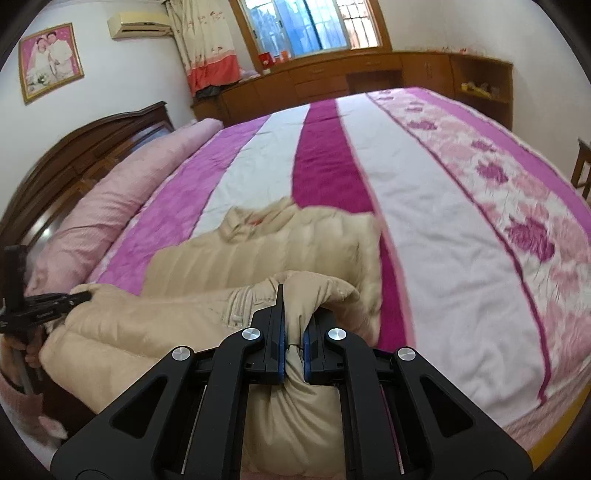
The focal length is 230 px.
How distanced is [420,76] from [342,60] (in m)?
0.77

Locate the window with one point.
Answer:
(311, 25)

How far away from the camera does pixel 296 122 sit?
107.7 centimetres

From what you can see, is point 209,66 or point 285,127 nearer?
point 285,127

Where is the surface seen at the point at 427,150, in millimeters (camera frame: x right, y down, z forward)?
(374, -235, 510)

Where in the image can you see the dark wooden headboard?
[85,147]

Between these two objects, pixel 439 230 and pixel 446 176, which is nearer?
pixel 439 230

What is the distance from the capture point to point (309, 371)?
69 mm

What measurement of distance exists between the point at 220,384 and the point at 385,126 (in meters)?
0.87

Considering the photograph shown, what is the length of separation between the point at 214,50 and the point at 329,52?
1268 mm

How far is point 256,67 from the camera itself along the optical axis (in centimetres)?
203.3

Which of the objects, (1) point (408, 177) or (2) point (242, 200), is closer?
(1) point (408, 177)

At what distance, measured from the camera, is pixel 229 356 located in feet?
0.22

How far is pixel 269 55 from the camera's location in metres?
1.99

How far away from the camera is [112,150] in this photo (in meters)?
1.12

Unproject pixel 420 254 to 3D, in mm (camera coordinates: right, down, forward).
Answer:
(200, 30, 311)

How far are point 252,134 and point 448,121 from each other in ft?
3.23

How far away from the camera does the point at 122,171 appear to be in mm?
870

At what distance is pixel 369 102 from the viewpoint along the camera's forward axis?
1.04 meters
